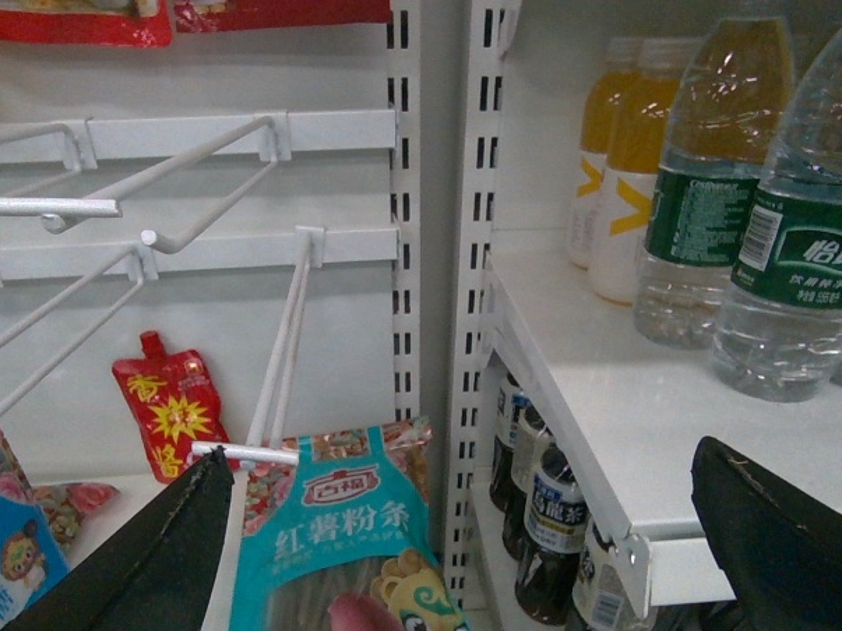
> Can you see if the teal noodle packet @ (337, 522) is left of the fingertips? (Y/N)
Y
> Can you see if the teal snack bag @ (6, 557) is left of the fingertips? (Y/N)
Y
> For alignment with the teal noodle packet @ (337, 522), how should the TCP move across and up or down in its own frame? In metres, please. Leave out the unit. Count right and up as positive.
-0.075, -0.318
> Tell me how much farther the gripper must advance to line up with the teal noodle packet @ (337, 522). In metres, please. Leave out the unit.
0.276
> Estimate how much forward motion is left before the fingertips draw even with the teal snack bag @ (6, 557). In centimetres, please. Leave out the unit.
16.7
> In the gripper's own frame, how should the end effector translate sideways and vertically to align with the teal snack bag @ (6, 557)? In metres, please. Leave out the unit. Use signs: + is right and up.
-0.271, -0.229
